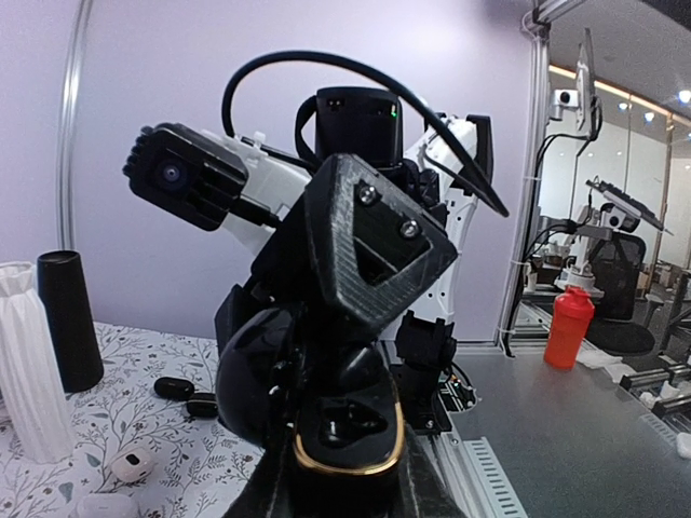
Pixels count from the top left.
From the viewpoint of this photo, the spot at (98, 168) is 68.1 centimetres away.
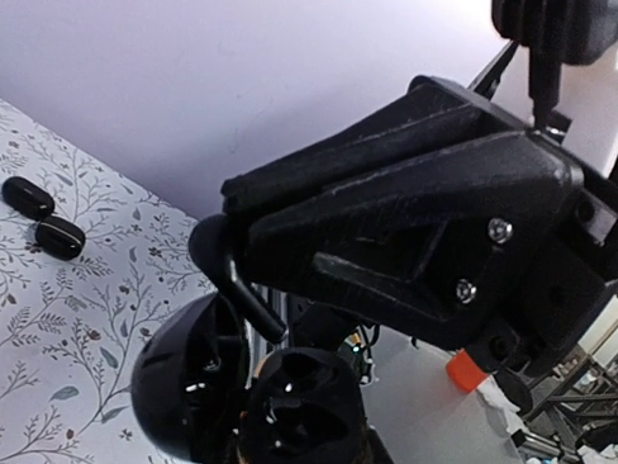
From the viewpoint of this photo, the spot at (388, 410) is 52.9 centimetres away.
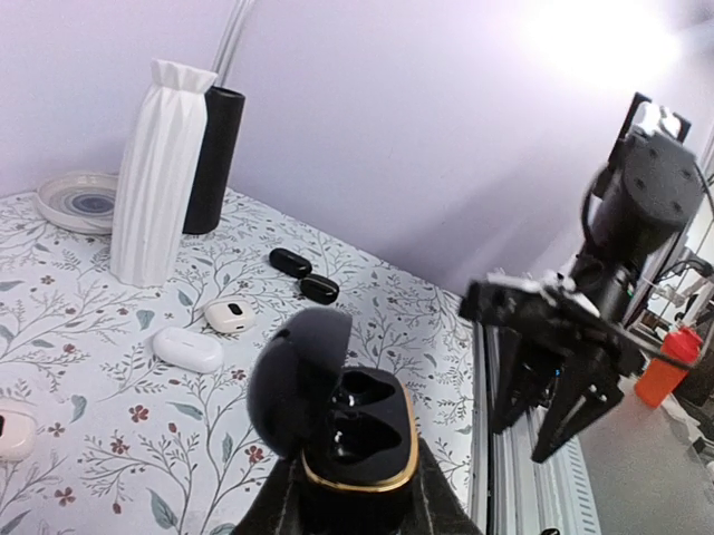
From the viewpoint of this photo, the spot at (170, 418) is 25.7 centimetres away.
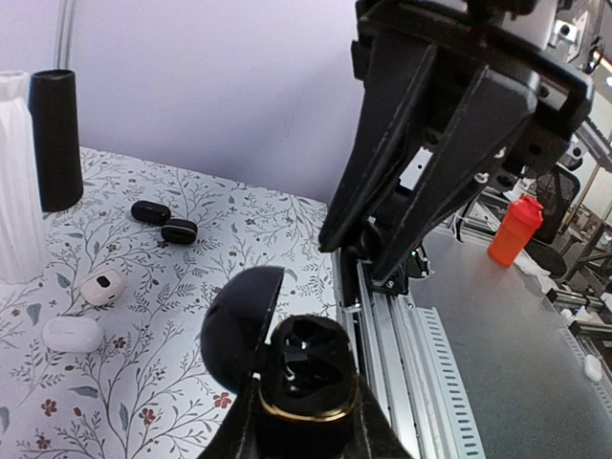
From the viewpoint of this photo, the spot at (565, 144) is 9.5 centimetres away.
